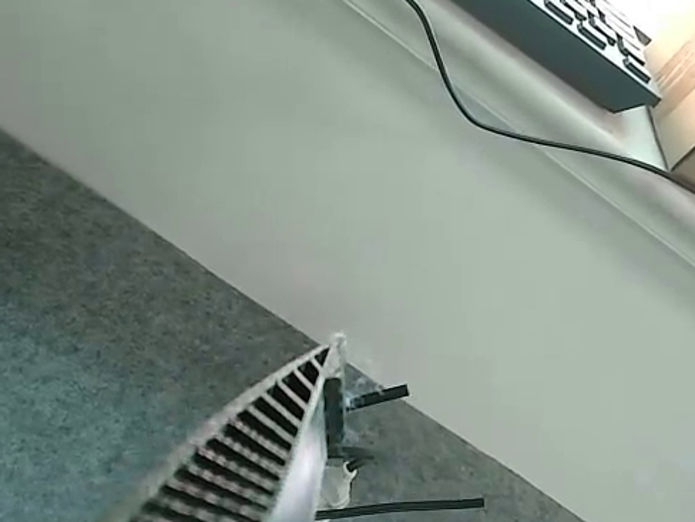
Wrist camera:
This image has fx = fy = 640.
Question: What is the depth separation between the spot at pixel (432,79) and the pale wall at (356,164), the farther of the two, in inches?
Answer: approximately 2.2 inches

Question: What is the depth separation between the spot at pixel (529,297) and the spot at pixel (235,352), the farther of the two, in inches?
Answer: approximately 2.4 inches

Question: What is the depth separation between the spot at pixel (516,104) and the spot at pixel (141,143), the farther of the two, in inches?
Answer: approximately 5.7 inches

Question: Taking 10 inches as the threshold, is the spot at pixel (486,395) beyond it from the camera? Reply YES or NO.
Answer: YES

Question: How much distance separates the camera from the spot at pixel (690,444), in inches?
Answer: approximately 16.3 inches

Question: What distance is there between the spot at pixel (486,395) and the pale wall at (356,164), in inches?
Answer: approximately 7.8 inches

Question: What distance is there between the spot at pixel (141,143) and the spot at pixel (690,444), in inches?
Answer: approximately 16.3 inches

